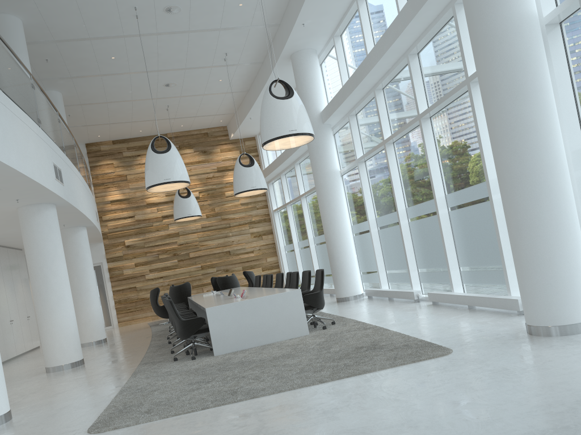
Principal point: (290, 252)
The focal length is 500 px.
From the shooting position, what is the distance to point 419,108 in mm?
8357

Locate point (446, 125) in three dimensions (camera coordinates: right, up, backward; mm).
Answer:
(2450, 1999, -7915)

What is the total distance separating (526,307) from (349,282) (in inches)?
272

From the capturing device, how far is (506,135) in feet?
16.4

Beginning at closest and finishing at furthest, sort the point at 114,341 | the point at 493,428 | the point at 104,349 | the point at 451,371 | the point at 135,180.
1. the point at 493,428
2. the point at 451,371
3. the point at 104,349
4. the point at 114,341
5. the point at 135,180

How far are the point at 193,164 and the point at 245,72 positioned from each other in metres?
5.37

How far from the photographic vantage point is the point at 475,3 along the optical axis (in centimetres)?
508

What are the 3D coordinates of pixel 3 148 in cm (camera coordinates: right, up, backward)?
(-369, 133, -647)

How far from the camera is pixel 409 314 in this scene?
8.13 metres

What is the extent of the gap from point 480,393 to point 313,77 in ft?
32.7

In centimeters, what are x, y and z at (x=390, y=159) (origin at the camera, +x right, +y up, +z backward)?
(197, 183, -991)

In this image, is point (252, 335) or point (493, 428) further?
point (252, 335)

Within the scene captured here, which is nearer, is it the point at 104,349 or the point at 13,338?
the point at 104,349

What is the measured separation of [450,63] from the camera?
7.46 meters

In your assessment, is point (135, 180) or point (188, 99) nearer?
point (188, 99)

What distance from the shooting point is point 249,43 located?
12.5 metres

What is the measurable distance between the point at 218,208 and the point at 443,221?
1186cm

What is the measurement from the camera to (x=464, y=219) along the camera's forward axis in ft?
25.9

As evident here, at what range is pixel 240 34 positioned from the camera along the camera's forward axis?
1194 cm

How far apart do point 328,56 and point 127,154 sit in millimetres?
9115

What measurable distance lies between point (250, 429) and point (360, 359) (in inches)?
77.2

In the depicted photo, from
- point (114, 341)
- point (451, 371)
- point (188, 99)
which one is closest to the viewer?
point (451, 371)

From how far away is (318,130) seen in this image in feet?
39.6
